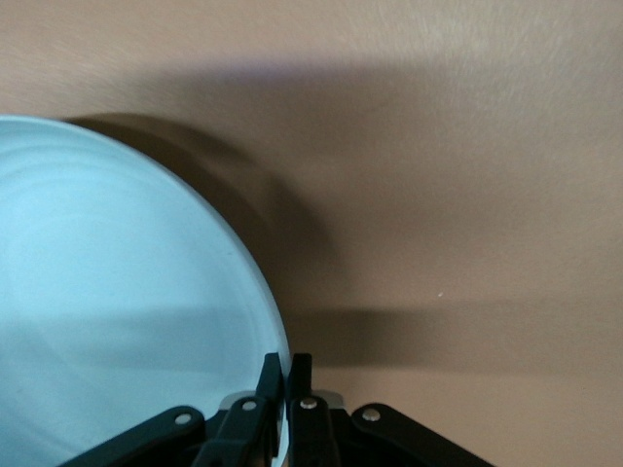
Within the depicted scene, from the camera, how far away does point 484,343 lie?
0.16m

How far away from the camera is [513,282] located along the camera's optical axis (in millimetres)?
151

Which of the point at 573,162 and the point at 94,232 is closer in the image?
the point at 573,162

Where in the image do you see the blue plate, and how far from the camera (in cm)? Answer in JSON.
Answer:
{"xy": [117, 311], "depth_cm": 18.2}

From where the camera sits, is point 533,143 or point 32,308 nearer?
point 533,143

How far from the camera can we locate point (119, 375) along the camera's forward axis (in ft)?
0.63

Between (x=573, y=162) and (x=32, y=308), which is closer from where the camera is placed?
(x=573, y=162)

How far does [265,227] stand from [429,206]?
0.218 feet

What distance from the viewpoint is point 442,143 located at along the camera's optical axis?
0.14 metres

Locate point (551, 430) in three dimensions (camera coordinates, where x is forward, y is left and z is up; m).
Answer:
(0.174, -0.111, -0.091)

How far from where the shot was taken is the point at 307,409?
11.4 centimetres

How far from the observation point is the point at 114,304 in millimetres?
181

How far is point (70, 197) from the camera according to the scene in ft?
0.53

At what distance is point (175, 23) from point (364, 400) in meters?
0.18

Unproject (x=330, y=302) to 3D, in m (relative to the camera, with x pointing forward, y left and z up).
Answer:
(0.166, -0.007, -0.030)

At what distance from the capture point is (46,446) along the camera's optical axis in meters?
0.20

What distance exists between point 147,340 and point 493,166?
0.568 ft

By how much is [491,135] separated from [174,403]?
19.0cm
